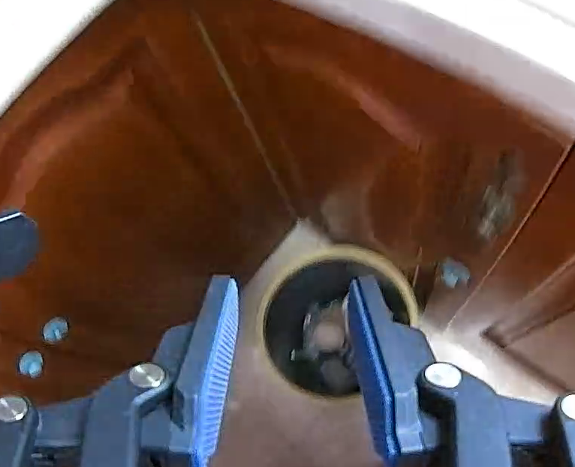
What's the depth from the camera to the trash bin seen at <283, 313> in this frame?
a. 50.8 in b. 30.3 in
b
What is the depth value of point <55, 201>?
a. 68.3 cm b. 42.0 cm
b
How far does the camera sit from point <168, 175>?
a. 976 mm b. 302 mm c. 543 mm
c
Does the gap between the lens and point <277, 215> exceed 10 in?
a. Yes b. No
a
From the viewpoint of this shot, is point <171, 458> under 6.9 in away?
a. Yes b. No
a
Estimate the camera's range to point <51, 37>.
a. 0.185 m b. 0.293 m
b
